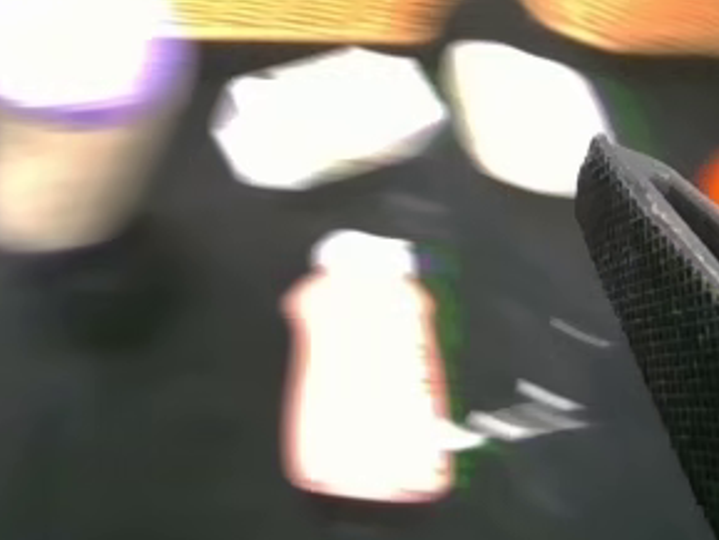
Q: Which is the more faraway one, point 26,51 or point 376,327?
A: Point 376,327.
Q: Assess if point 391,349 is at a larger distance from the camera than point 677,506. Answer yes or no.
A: No.
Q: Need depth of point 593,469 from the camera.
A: 16.0 inches.
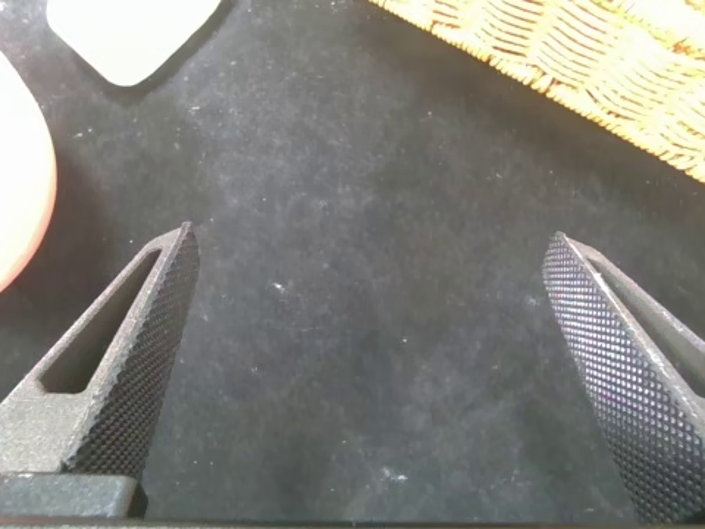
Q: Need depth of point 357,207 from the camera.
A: 8.7 inches.
